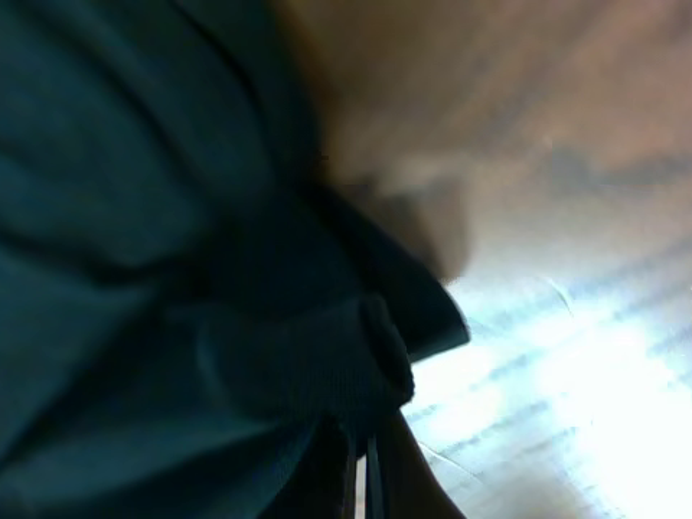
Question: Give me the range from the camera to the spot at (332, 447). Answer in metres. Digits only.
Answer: 0.069

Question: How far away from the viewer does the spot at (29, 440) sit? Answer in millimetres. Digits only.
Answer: 220

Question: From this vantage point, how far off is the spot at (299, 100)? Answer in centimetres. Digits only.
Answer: 16.2

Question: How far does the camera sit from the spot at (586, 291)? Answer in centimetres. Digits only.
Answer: 16.0

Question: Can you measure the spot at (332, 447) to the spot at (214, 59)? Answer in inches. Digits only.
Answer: 5.6

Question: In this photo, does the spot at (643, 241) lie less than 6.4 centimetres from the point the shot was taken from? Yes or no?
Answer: no

